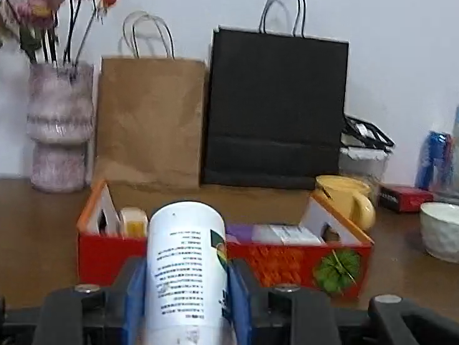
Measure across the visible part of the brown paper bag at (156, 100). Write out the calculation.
Actual size ≈ 21.1 cm
Edge pixels: (98, 97), (203, 103)
Size in the image = √((203 - 98)² + (103 - 97)²) = 105 px
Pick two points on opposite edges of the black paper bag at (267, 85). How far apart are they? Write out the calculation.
Actual size ≈ 25.6 cm
Edge pixels: (209, 81), (344, 92)
Size in the image = √((344 - 209)² + (92 - 81)²) = 135 px
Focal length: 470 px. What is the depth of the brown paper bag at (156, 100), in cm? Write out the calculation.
Distance from the camera = focal length · actual size / size in the image = 470 · 21.1 / 105 = 94.4 cm
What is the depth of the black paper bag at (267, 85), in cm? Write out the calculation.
Distance from the camera = focal length · actual size / size in the image = 470 · 25.6 / 135 = 89.1 cm
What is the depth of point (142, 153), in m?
0.894
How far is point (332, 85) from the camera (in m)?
0.839
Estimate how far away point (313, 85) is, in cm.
84.0
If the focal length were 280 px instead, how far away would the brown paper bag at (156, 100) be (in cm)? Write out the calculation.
Distance from the camera = focal length · actual size / size in the image = 280 · 21.1 / 105 = 56.3 cm
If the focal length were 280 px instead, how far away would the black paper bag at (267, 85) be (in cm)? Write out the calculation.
Distance from the camera = focal length · actual size / size in the image = 280 · 25.6 / 135 = 53.1 cm
